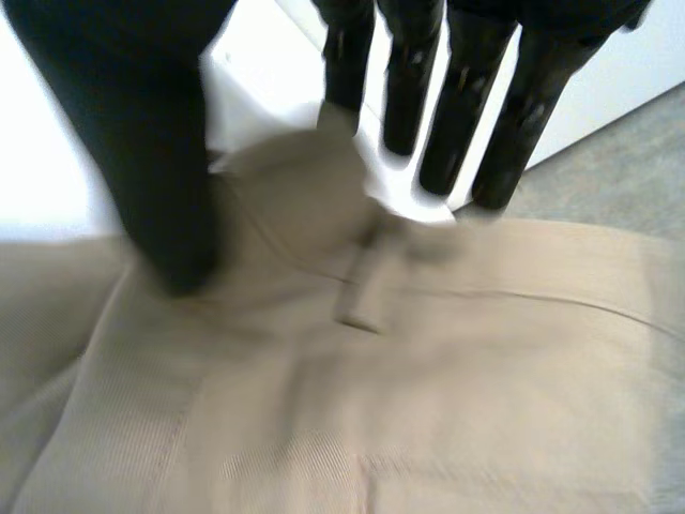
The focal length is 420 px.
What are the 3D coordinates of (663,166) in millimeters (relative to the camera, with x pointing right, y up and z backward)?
(515, 138, -663)

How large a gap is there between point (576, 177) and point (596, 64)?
187 millimetres

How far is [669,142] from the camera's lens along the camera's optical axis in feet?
2.21

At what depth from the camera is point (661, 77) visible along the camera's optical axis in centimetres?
69.9

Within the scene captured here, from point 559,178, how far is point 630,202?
5.53 inches

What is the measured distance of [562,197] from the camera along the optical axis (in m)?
0.76

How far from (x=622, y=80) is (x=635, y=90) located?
34mm

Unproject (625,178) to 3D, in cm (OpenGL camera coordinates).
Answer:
(47.6, 12.5, -69.3)

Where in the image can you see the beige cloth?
(429, 374)

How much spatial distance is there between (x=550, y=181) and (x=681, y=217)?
0.740 ft

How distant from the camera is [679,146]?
66.2 centimetres

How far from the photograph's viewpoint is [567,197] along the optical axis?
2.457ft

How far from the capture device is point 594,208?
2.309ft

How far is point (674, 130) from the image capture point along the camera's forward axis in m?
0.68

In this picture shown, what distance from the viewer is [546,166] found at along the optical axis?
0.81 meters
